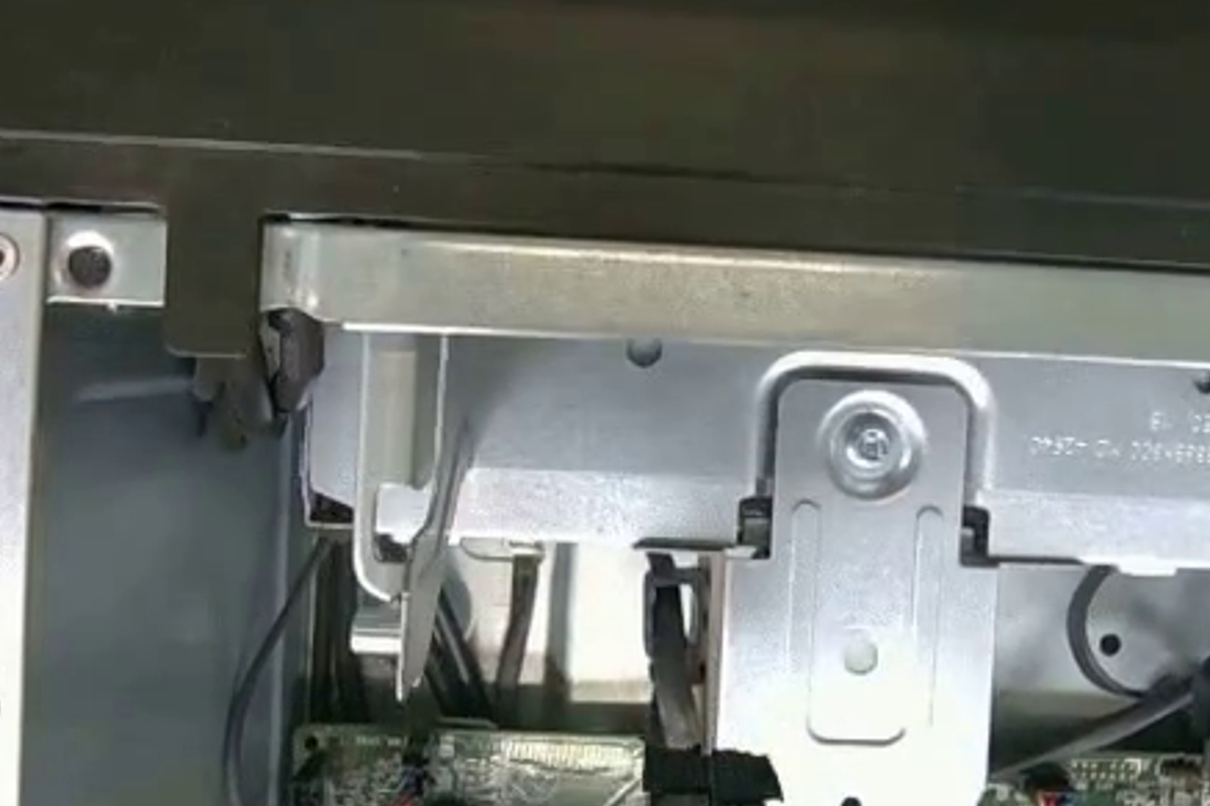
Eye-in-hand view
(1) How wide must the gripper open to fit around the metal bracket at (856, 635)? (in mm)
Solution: 49 mm
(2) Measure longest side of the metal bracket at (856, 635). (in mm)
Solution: 74 mm
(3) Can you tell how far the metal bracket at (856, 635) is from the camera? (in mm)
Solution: 195 mm
